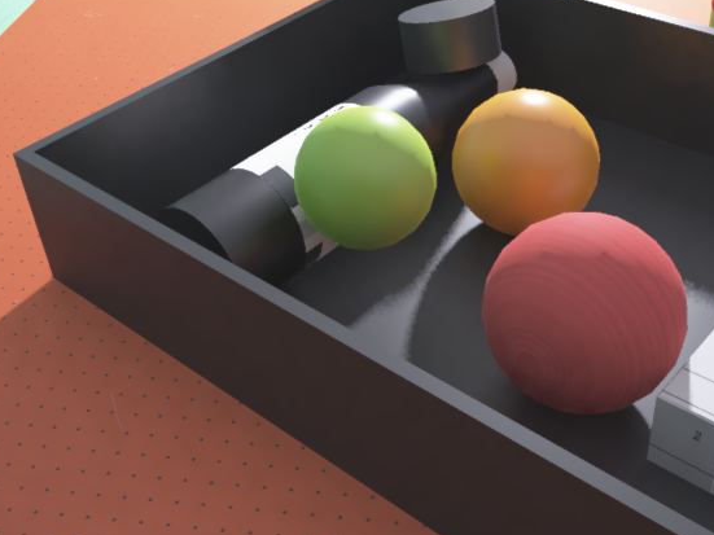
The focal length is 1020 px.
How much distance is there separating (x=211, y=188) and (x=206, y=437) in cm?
11.3

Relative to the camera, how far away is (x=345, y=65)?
2.039ft

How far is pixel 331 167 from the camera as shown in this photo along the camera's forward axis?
1.399 feet

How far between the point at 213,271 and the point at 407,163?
94 mm

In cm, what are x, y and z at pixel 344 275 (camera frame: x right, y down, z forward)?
(-0.6, 0.4, 50.5)

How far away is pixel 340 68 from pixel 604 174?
0.174m

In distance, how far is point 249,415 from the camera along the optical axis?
44.0cm

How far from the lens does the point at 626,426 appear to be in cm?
41.5

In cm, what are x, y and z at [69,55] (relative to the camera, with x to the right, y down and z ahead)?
(-20.5, -15.1, 72.7)

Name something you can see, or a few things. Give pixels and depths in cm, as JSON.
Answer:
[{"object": "cap", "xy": [450, 35], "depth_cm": 55.2}]

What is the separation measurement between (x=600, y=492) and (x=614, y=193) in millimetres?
272

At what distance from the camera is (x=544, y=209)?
48.0 centimetres

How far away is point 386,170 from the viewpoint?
423 millimetres

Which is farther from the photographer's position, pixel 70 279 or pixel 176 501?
pixel 70 279

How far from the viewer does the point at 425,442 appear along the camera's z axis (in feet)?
1.170

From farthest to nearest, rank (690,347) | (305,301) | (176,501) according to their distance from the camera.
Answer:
(305,301) > (690,347) > (176,501)

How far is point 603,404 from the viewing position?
0.389m
